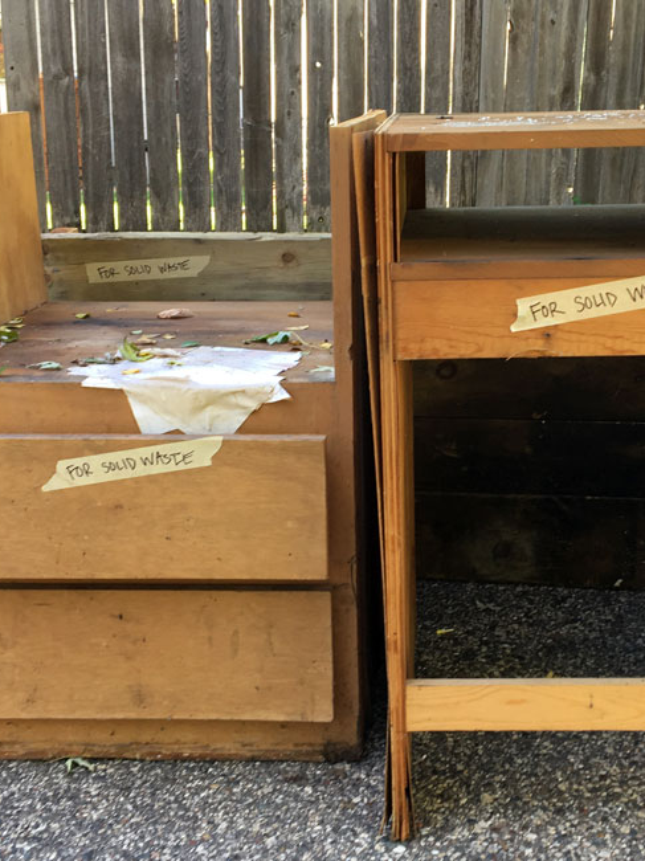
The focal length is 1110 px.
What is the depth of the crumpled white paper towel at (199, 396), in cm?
186.9
